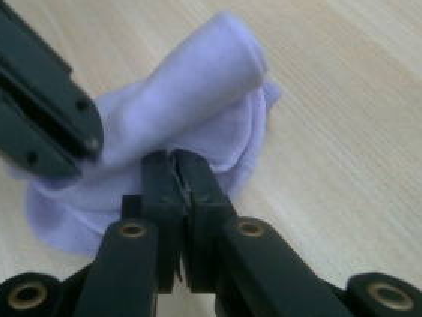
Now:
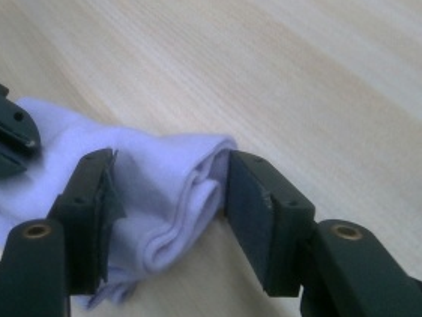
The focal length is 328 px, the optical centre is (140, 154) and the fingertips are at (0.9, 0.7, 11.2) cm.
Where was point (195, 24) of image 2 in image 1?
[286, 32]
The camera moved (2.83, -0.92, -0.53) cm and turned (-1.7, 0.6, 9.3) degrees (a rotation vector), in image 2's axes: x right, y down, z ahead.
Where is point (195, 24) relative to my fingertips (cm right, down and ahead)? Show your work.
Match in image 1: (286, 32)
Lens distortion: small
With the camera's turn undone = (286, 32) rotated by (1.7, -0.6, -9.3) degrees = (261, -1)
Shift in x = 261 - 195 = 66 px
Pixels from centre = 261 - 140 = 121 px
Depth = (focal length · move right - pixels from centre · move ahead) / shift = (328 · 2.83 - 121 · (-0.53)) / 66 = (928.24 - (-64.13)) / 66 = 992.37 / 66 = 15.0 cm
Right of the camera = (x - centre x) · depth / focal length = (195 - 140) · 15.0 / 328 = 2.5 cm
Down from the camera = (y - centre y) · depth / focal length = (24 - 154) · 15.0 / 328 = -5.9 cm
From the fingertips = (right, down, depth) - fingertips = (2.5, -5.9, 15.0) - (0.9, 0.7, 11.2) = (1.6, -6.6, 3.8) cm
Between the fingers? no
